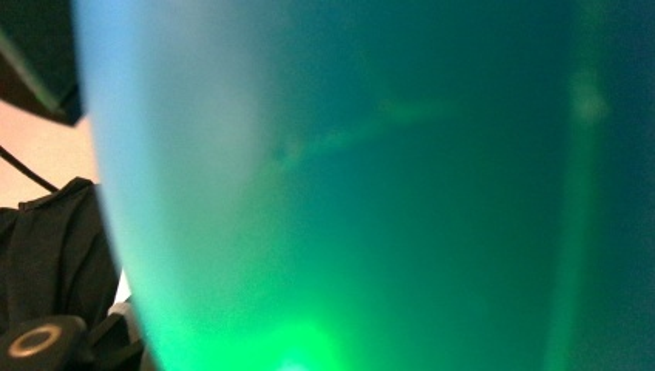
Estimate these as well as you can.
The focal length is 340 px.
3D dist the point at [73, 274] to the point at [50, 294]	2 centimeters
the point at [27, 300] vs the point at [79, 178] nearer	The point at [27, 300]
range to the point at [78, 245]	34 centimeters
sensor-to-point at [45, 291] distance	31 centimeters
